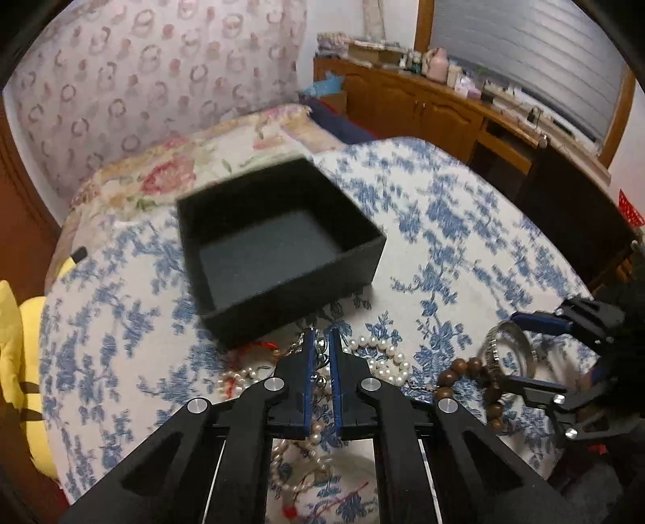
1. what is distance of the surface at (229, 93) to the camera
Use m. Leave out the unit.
1.438
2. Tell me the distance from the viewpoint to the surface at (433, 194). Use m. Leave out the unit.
0.287
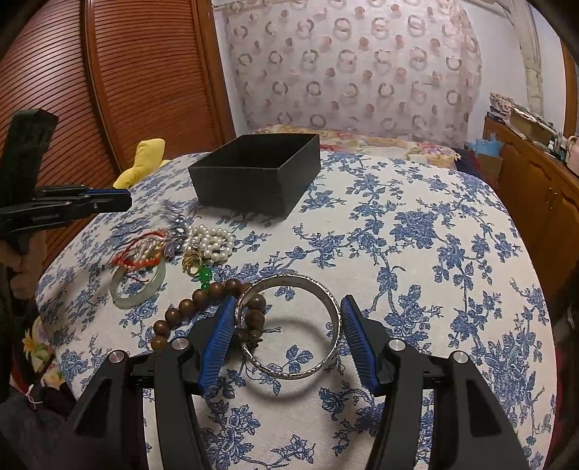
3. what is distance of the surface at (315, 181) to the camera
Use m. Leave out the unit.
0.302
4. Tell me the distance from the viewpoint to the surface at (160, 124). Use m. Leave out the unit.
0.874
